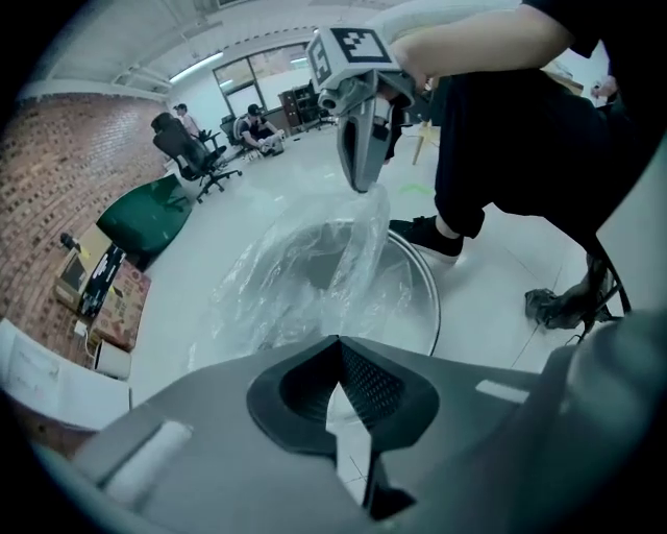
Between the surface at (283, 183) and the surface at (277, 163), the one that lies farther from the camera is the surface at (277, 163).
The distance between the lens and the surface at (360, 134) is 0.145 m.
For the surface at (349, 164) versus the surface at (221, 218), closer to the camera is the surface at (349, 164).
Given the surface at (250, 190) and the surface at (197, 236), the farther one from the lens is the surface at (250, 190).
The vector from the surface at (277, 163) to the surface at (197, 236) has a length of 1.250 m.
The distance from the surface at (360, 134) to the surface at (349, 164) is 0.048 m.
